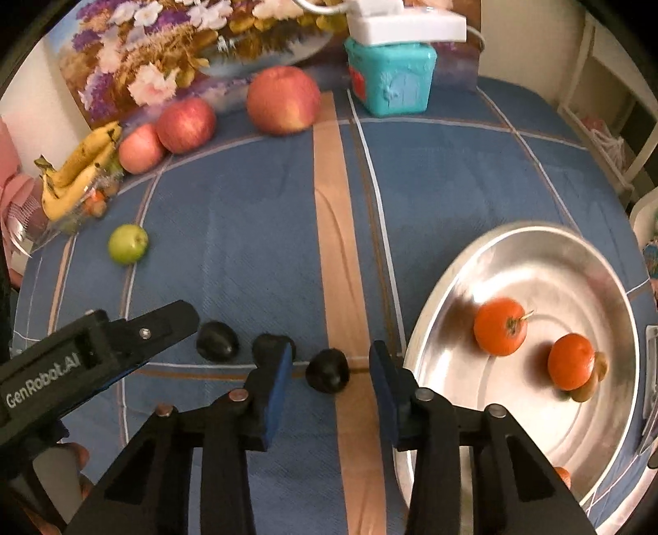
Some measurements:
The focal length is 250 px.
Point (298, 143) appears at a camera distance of 210 millimetres.
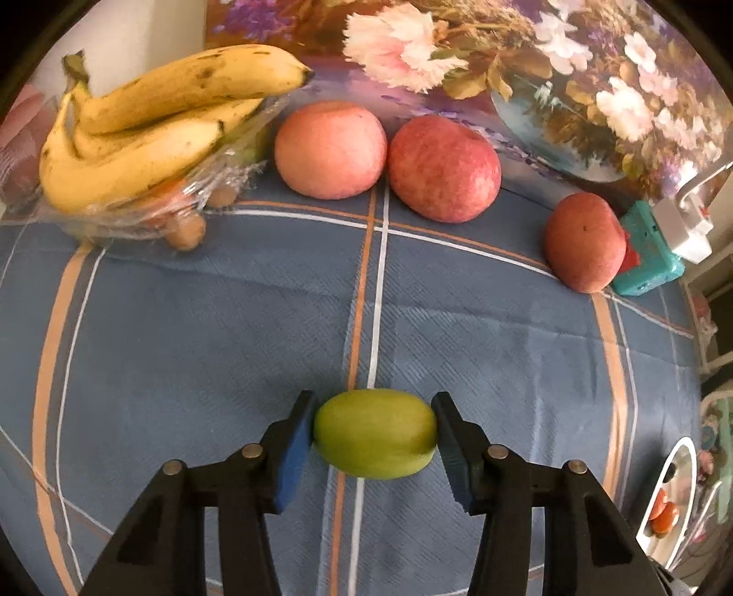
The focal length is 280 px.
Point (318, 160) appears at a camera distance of 136 millimetres.
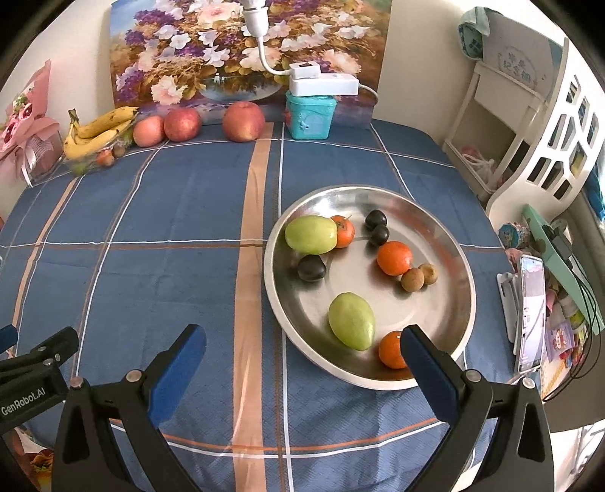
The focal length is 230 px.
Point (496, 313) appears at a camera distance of 227 millimetres.
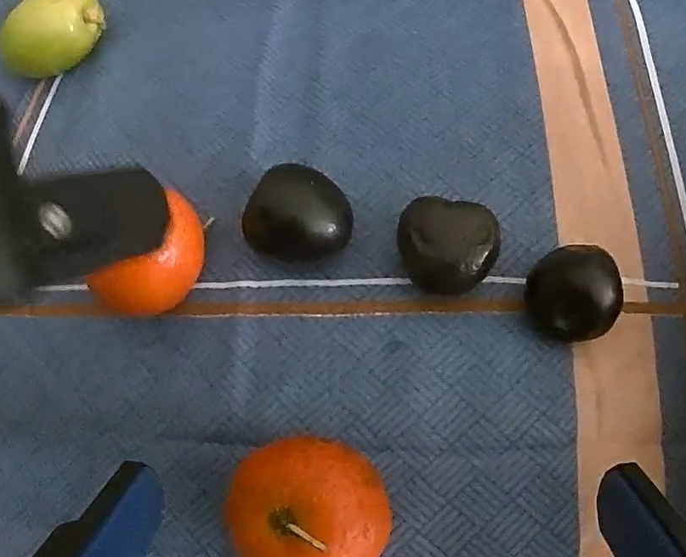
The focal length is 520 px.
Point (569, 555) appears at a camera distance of 107 millimetres.
